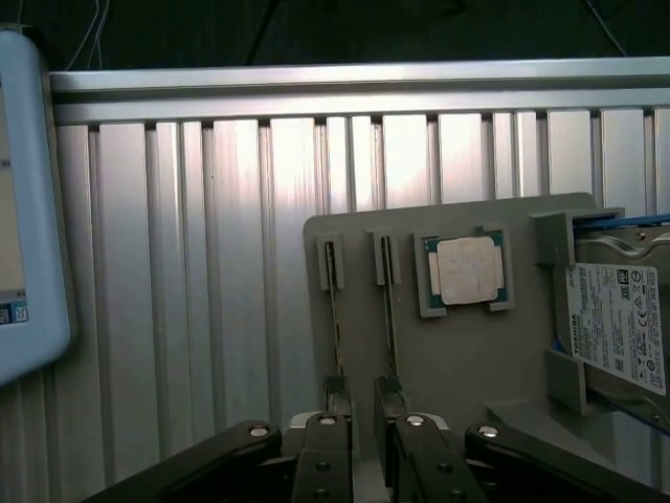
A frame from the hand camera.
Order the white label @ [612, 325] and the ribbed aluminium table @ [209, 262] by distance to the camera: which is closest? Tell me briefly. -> The white label, I think.
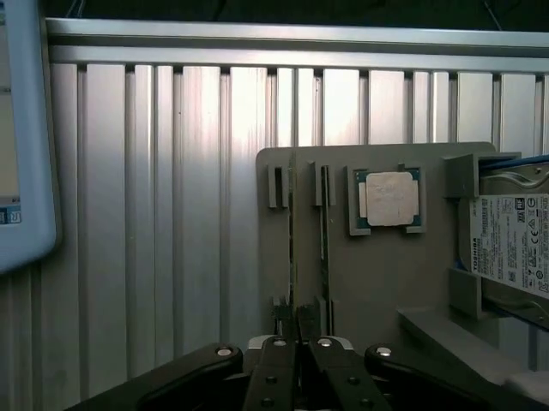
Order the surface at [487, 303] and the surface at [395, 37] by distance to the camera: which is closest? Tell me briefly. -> The surface at [487, 303], I think.
